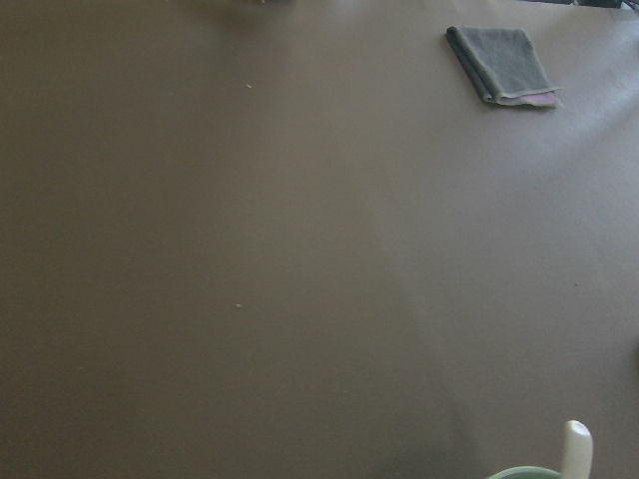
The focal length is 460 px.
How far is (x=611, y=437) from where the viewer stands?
1.239ft

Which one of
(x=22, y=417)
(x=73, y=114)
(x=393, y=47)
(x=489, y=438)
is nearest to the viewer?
(x=22, y=417)

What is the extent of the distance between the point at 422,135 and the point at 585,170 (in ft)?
0.75

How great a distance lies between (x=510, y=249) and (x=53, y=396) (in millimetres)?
393

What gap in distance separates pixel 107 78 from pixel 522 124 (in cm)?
46.5

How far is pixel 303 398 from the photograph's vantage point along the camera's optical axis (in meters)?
0.31

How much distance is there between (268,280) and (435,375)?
0.479ft

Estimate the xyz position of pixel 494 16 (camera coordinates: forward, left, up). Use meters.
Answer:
(0.696, -0.263, 0.340)

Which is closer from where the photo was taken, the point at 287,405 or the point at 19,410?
the point at 19,410

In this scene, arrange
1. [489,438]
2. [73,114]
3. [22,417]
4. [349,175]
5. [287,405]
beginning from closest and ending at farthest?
[22,417], [287,405], [489,438], [73,114], [349,175]

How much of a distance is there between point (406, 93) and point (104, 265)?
0.37 meters

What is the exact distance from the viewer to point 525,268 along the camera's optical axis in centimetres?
44.4

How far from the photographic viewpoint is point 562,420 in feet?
1.21

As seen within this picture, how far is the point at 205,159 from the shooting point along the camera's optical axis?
1.257 ft

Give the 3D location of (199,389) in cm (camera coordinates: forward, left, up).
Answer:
(29.1, 7.6, -9.3)

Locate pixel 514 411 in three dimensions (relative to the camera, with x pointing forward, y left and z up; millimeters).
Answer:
(359, -151, -131)

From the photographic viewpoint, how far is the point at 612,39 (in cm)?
81.0

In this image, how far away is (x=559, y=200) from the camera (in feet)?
1.70

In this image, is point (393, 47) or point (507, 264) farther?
point (393, 47)

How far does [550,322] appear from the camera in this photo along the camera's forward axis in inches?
16.49

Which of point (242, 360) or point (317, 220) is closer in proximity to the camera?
point (242, 360)

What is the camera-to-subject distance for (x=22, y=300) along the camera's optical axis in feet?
0.93

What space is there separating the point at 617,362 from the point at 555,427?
0.11 metres
